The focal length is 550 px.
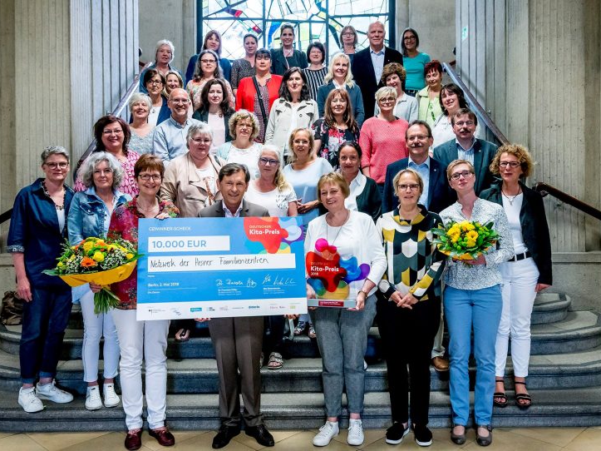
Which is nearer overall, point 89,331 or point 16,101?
point 89,331

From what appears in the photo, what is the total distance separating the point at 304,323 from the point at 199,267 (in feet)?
4.47

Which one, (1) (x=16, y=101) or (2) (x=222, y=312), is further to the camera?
(1) (x=16, y=101)

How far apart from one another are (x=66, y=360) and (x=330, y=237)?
2.49 meters

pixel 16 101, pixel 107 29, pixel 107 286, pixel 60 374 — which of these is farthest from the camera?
pixel 107 29

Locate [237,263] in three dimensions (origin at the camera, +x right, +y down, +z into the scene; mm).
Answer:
(-408, 244, 3548)

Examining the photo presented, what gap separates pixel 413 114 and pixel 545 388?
2.98 metres

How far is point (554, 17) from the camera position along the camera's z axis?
6.03 m

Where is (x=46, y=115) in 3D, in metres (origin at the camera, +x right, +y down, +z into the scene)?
(-2.66, -1.16, 5.74)

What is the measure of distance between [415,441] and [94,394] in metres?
2.26

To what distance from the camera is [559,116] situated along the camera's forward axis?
6006mm

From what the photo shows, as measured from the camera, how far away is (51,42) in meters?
5.76

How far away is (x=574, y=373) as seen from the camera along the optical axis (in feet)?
14.2

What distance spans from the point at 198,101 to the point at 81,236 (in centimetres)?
220

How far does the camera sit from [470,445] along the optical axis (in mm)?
3667

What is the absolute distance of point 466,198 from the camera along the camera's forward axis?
371cm

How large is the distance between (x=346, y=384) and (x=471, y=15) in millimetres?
6157

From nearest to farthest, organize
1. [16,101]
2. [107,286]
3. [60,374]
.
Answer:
[107,286] → [60,374] → [16,101]

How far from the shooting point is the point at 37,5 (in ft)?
18.9

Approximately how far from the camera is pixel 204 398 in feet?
13.3

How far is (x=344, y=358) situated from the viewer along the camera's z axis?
3.63 metres

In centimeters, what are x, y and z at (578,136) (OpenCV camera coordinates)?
(300, -96, 598)
